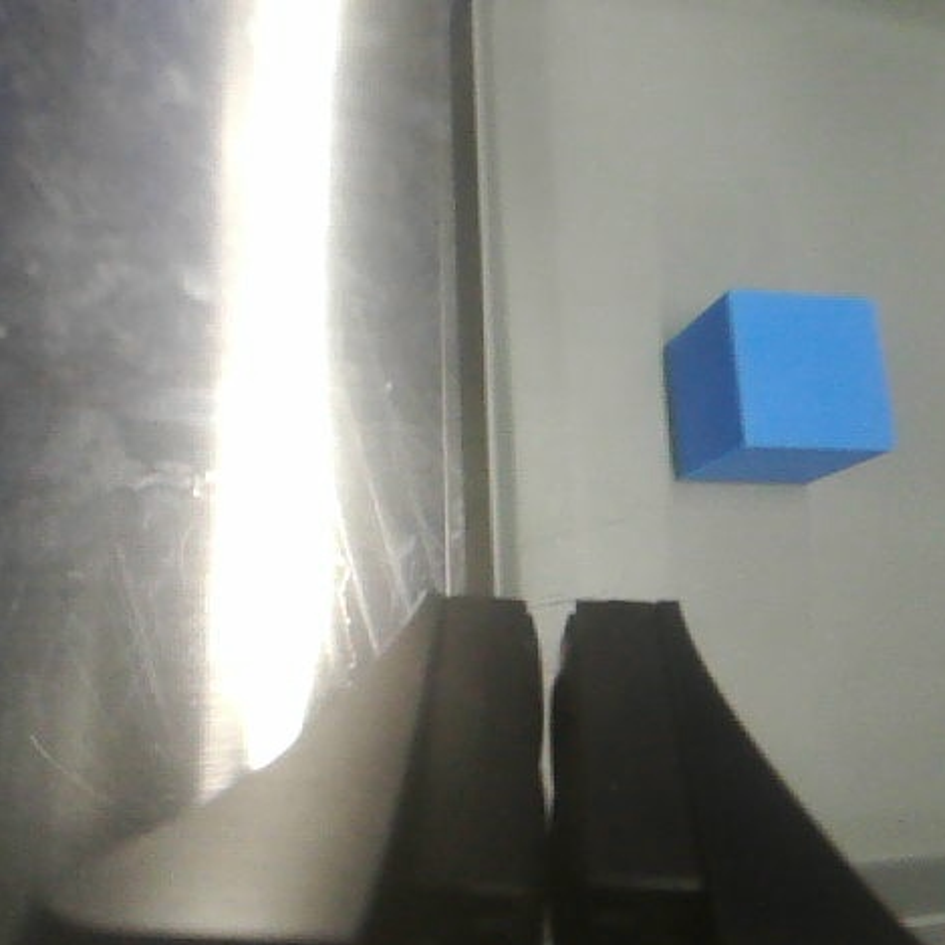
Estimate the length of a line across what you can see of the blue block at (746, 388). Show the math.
Real size ≈ 4.8 cm
Opposite edges: (670, 395), (885, 377)
Size in pixels = √((885 - 670)² + (395 - 377)²) = 216 px
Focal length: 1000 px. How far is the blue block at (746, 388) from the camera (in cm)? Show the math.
Depth = focal length × real size / size in pixels = 1000 × 4.8 / 216 = 22.2 cm
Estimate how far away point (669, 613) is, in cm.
11.1
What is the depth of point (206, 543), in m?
0.212
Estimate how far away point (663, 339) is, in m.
0.251
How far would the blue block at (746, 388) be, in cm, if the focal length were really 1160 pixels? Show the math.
Depth = focal length × real size / size in pixels = 1160 × 4.8 / 216 = 25.8 cm
